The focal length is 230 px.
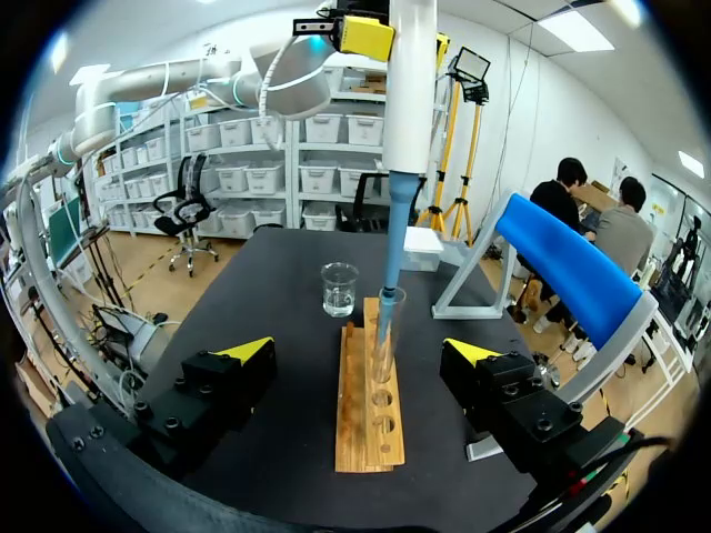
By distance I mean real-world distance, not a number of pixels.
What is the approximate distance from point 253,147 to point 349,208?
3.136 ft

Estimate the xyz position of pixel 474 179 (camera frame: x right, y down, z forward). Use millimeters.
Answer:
(1204, -851, 2157)

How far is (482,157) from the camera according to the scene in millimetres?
2030

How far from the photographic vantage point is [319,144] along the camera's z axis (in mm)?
1622

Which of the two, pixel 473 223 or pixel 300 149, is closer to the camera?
pixel 300 149

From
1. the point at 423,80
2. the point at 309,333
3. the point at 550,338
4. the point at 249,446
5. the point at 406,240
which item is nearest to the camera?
the point at 423,80

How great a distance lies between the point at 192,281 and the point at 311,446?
73.98 inches

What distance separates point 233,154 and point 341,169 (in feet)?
4.087

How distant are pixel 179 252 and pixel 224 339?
2243mm

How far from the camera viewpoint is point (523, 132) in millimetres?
1836

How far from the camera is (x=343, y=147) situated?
5.361 feet

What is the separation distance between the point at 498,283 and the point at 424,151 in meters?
2.210

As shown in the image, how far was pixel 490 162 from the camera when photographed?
6.708 feet

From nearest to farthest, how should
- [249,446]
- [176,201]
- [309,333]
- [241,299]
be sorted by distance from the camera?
[249,446] < [309,333] < [241,299] < [176,201]

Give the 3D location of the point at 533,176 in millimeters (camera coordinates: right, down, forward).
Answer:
(2039, -990, 2072)

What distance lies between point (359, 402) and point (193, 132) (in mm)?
2304

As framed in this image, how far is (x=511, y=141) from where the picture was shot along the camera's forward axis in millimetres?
1913

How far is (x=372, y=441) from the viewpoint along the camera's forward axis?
17.0 cm

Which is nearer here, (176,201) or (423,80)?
(423,80)

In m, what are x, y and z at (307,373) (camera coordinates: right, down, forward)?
(-0.079, 0.170, 0.316)

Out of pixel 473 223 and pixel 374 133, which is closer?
pixel 374 133

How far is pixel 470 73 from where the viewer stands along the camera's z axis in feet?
3.664

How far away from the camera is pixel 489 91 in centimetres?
165.7
